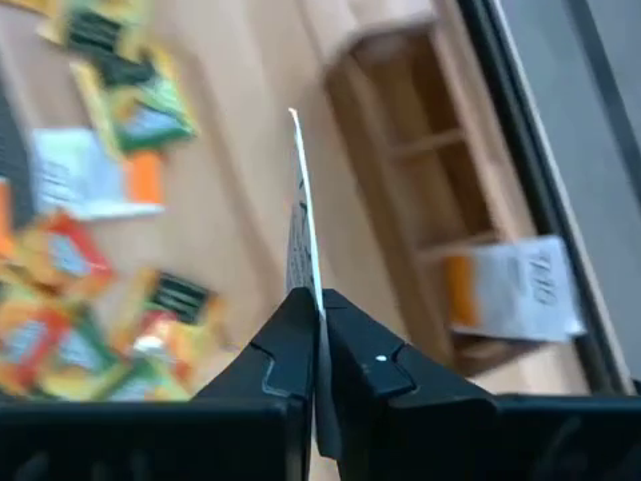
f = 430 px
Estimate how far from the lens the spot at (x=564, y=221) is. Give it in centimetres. around 37.9 centimetres
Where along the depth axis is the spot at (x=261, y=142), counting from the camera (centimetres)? around 33.2 centimetres
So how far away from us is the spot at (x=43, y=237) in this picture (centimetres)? around 28.1 centimetres
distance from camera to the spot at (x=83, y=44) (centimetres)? around 29.8 centimetres
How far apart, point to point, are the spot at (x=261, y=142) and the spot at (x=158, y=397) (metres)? around 0.200 metres
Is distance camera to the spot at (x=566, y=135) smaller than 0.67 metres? no
